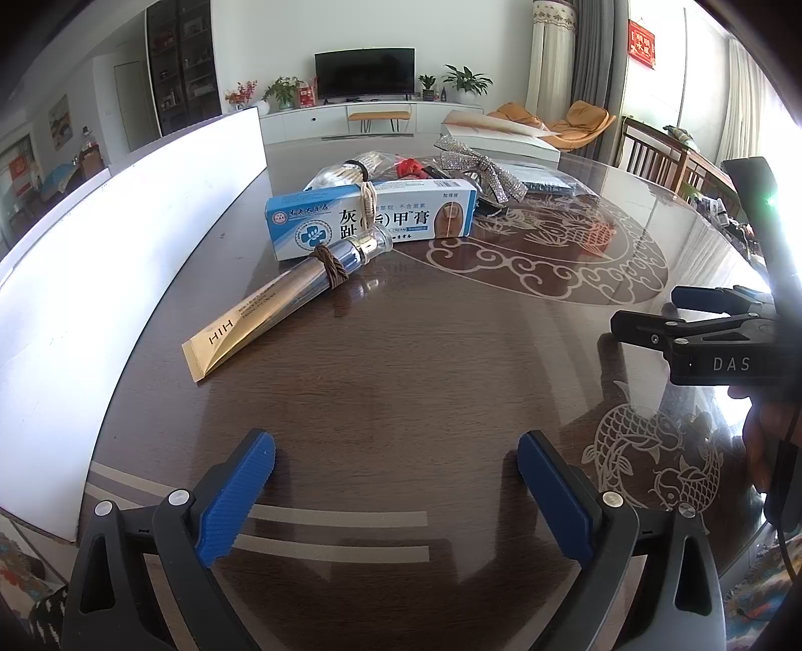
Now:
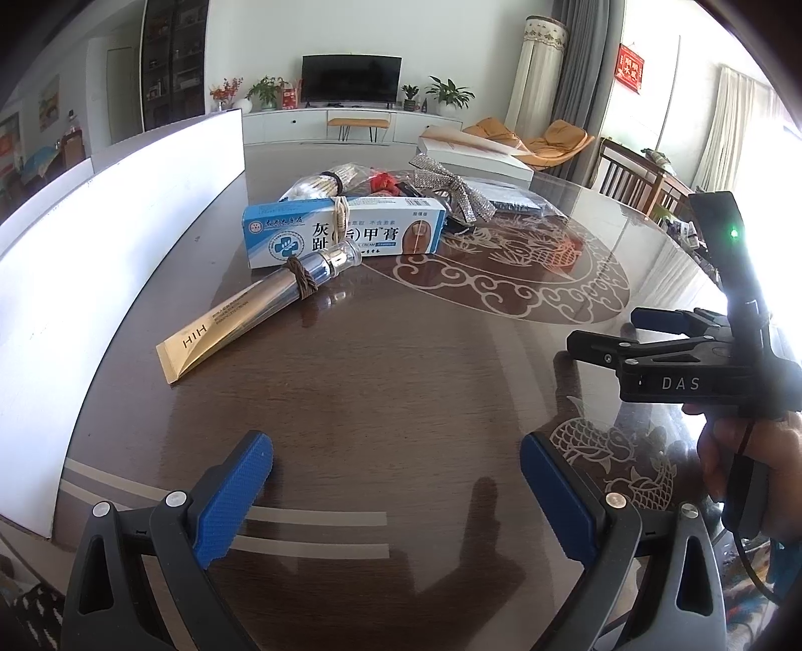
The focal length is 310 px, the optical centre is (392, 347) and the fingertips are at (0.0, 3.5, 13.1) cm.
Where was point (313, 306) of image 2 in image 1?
[344, 295]
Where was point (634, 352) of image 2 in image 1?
[682, 332]
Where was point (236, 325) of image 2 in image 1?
[264, 318]
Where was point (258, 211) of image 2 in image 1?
[281, 201]
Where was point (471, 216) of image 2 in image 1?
[503, 197]
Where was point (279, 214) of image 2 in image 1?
[304, 203]
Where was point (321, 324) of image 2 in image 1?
[354, 313]
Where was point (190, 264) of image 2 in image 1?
[216, 261]
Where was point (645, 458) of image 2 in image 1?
[693, 446]
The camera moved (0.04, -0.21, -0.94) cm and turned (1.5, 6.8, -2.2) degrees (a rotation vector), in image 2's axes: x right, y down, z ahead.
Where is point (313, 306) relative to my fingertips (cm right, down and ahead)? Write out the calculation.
Same point in image 1: (344, 295)
Lens distortion: small
Corrected for the turn = (344, 295) rotated by (-1.5, -6.8, 2.2) degrees = (308, 300)
Parallax in y = 300 − 306 = -6 px, too small to triangulate
Depth ≈ 18.4 cm
Right of the camera ≈ -4.9 cm
Down from the camera ≈ -2.5 cm
From the fingertips = (right, down, depth) − fingertips = (-4.9, -2.5, 18.4) − (0.0, 3.5, 13.1) = (-4.9, -6.0, 5.3) cm
Is that point where the fingertips would close? no
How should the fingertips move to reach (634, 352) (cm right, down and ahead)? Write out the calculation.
Same point in image 1: (682, 332)
Lens distortion: too large to triangulate
Depth ≈ 12.8 cm
Right of the camera ≈ 12.9 cm
Down from the camera ≈ 0.3 cm
From the fingertips = (right, down, depth) − fingertips = (12.9, 0.3, 12.8) − (0.0, 3.5, 13.1) = (12.9, -3.2, -0.3) cm
Is that point where the fingertips would close? no
